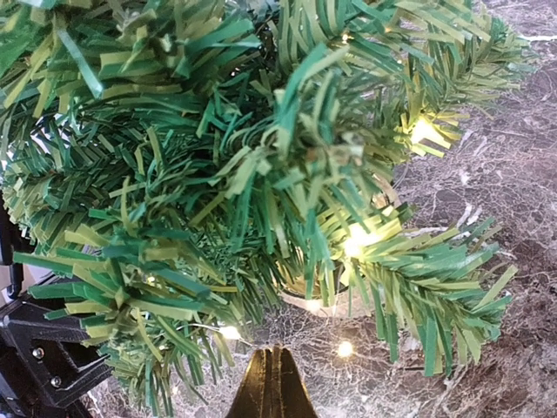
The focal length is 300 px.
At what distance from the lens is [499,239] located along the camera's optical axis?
6.76 inches

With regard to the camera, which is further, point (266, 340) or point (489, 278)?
point (266, 340)

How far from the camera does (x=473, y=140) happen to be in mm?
214

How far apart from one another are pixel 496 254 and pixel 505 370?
0.268 feet

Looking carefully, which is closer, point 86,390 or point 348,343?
point 86,390

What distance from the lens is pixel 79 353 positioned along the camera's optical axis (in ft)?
0.420

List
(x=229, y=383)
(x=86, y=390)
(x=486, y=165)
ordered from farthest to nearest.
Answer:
(x=229, y=383) → (x=486, y=165) → (x=86, y=390)

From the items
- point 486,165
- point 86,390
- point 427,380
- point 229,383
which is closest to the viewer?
point 86,390

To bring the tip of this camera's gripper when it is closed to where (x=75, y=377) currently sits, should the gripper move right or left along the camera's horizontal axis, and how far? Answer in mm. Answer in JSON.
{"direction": "left", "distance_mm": 110}

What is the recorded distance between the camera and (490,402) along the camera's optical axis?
127 mm

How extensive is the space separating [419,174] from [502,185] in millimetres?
74

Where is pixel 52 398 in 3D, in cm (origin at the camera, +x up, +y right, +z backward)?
(-11.0, -12.8, -11.7)

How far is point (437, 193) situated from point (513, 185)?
6.7 centimetres

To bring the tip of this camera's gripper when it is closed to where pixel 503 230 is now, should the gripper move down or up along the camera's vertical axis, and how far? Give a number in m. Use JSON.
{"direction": "up", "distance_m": 0.037}

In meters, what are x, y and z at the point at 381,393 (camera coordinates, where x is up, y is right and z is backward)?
(-0.130, 0.079, -0.174)

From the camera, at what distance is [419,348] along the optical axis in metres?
0.175

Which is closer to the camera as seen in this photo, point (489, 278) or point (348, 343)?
point (489, 278)

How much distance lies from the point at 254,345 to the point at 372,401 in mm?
118

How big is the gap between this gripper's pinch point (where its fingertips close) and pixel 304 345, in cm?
14.8

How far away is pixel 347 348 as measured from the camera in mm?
205

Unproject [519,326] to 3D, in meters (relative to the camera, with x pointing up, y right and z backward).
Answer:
(-0.077, 0.164, -0.139)

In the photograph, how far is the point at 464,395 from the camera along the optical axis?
0.460ft

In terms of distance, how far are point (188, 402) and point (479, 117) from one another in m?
0.400

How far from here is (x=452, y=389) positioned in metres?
0.147

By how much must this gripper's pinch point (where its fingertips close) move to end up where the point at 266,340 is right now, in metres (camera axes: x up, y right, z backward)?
(-0.064, -0.004, -0.155)

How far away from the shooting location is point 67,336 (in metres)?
0.121
